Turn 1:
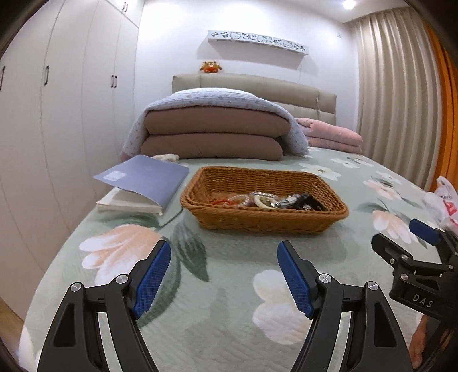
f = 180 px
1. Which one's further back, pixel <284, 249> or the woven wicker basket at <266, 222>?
The woven wicker basket at <266, 222>.
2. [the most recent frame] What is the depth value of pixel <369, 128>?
154.5cm.
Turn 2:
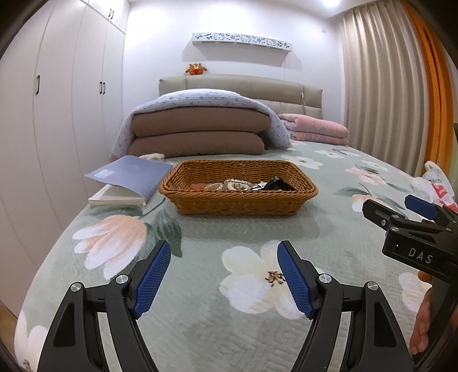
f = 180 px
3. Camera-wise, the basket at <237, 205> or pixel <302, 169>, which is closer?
The basket at <237, 205>.
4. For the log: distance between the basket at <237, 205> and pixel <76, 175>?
133.8cm.
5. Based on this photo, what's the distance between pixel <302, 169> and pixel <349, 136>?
202.0cm.
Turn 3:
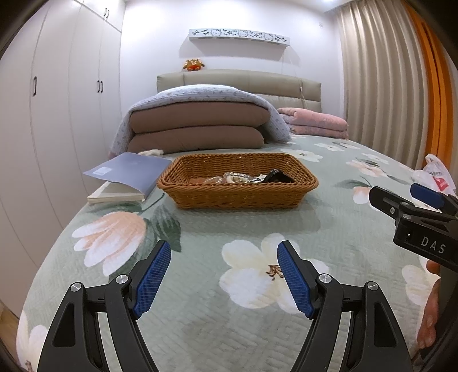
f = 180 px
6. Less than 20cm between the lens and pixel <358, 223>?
No.
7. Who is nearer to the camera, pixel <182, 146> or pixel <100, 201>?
Pixel <100, 201>.
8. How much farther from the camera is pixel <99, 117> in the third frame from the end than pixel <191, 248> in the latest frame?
84.5cm.
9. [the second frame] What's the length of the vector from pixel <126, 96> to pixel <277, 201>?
219.0cm.
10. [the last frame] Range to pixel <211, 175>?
44.4cm.
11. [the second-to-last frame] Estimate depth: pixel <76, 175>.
97.8cm.
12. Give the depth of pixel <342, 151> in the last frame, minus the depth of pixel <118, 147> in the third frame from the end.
-65.4cm.
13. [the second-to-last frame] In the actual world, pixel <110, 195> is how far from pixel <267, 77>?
199.2cm.
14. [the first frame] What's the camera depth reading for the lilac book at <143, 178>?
39.5cm.
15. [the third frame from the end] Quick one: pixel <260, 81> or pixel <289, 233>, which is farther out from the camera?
Pixel <260, 81>.
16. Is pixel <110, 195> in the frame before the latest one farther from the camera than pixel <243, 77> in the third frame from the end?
No.
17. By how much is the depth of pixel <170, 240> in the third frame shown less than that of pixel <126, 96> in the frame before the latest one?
137.3cm.
